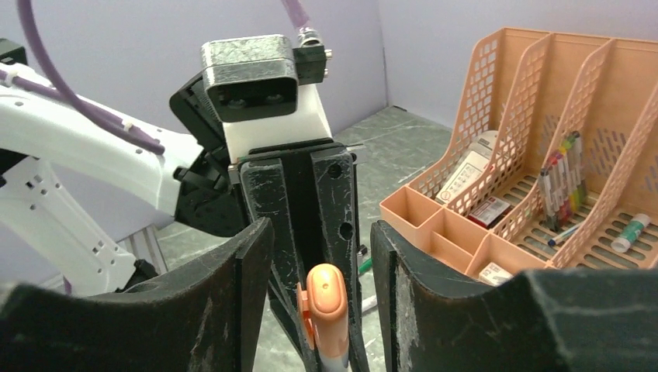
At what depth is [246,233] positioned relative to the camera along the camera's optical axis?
12.3 cm

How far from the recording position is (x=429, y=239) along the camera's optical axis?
0.538m

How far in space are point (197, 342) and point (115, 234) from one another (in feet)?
2.653

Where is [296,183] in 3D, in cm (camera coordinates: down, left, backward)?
(-0.1, 2.1, -18.1)

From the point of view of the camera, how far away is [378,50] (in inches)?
36.31

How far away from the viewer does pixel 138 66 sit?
61.9 cm

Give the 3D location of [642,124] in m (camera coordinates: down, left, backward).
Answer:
(-0.074, -0.379, -0.410)

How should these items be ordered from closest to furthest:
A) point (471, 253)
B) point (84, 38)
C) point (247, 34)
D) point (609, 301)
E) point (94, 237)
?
point (609, 301), point (94, 237), point (471, 253), point (84, 38), point (247, 34)

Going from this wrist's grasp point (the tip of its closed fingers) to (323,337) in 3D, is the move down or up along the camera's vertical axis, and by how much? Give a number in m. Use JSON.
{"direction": "down", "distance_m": 0.040}

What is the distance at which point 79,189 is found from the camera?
655 mm

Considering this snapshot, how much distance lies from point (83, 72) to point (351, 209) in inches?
24.79

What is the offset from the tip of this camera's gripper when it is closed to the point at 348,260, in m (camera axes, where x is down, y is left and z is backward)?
(0.021, -0.013, -0.029)

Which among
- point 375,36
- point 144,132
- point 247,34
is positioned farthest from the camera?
point 375,36

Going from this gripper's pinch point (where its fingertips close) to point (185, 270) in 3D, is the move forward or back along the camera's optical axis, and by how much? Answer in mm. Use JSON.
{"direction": "back", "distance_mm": 60}

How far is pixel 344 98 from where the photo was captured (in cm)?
92.6

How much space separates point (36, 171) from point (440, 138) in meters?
0.752

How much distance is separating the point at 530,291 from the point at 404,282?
0.045 meters

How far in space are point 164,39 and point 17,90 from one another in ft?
1.351

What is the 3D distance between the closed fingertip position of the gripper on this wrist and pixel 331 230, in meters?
0.031

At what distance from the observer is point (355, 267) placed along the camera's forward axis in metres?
0.184

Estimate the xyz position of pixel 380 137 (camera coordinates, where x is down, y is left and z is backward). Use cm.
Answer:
(-12.2, -11.8, -87.7)

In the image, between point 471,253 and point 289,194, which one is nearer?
point 289,194

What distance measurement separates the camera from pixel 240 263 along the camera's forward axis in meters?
0.098

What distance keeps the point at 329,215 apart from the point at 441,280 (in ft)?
0.352

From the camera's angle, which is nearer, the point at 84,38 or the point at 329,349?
the point at 329,349

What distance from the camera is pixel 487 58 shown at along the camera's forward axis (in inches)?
22.49

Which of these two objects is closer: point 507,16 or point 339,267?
point 339,267
